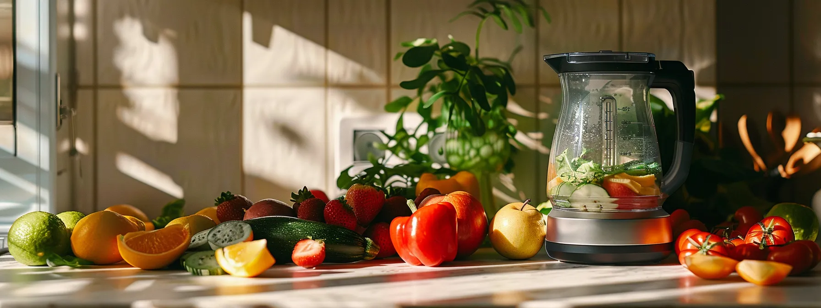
Tell me the distance from the viewpoint to the red bell pepper at <426, 235>. In centimeters, please. Leave out the unit. 106.2
the depth at the orange at <154, 246>? In centimeters, please. Leave out the unit. 107.7
How far would I have to move to get from the red bell pepper at <426, 235> to the black blender lid at <602, 62> in a straight line? In centimeters, please. Leave out the unit. 29.1
Depth to the zucchini at <315, 231>, please. In centimeters, please. Leave out the unit. 110.8
Tell me how far into the scene the red apple at <465, 220> sits, measured from the camera. In centimeters, please. Leave out the unit. 111.8
Which one is deeper in the image, the spot at <469, 143> or the blender? spot at <469, 143>
